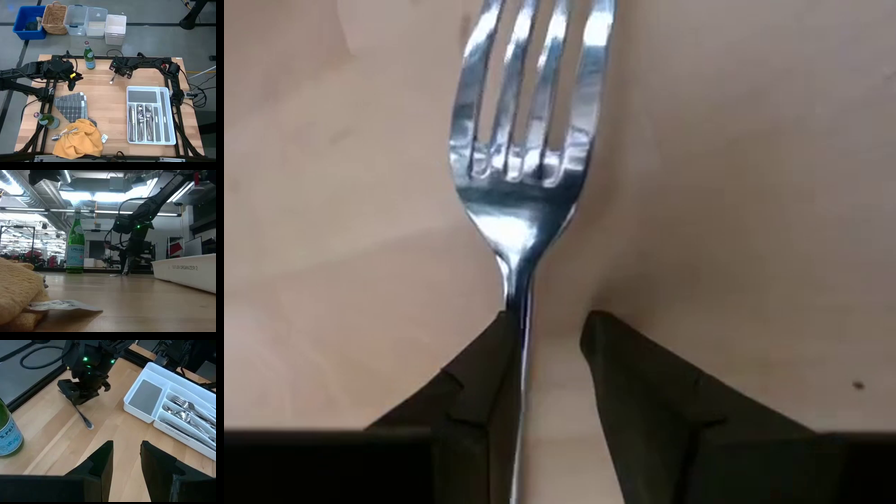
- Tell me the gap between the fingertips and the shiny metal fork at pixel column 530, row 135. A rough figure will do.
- 2 inches
